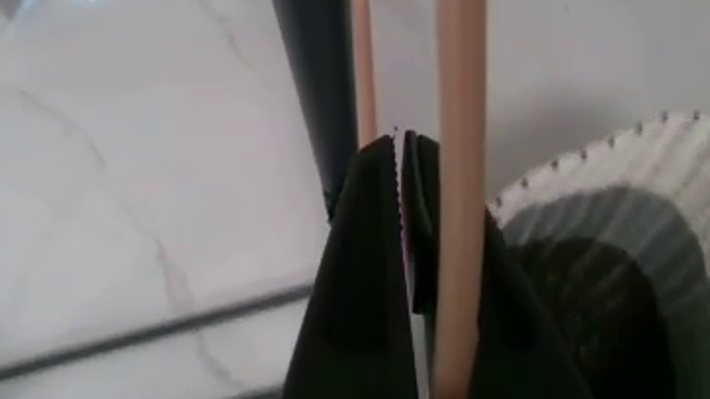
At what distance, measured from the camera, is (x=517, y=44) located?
1.16 metres

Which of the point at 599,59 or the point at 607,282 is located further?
the point at 599,59

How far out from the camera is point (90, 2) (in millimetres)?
1192

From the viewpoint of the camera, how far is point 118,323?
1.05 m

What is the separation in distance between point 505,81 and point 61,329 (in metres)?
0.88

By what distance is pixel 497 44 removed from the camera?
1158 millimetres

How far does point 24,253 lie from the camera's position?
3.546ft

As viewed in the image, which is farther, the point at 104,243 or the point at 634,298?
the point at 104,243

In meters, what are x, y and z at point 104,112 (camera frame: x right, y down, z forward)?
(-0.457, -0.159, 1.140)

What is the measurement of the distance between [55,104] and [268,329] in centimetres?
57.4

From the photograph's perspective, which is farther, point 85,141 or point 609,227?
point 85,141

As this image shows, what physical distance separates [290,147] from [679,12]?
766mm

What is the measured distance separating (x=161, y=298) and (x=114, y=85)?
1.333 feet

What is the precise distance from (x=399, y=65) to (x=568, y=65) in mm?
306

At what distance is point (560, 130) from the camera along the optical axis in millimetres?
1116

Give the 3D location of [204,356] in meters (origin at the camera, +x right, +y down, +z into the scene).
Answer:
(-0.244, 0.254, 1.029)

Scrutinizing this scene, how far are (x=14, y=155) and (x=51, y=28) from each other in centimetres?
25.6

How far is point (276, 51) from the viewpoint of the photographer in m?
1.16

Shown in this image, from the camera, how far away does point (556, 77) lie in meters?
1.14

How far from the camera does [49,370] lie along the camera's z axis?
102.9 cm

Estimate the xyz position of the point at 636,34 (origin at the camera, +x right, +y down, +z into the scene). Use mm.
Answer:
(520, -306, 1159)
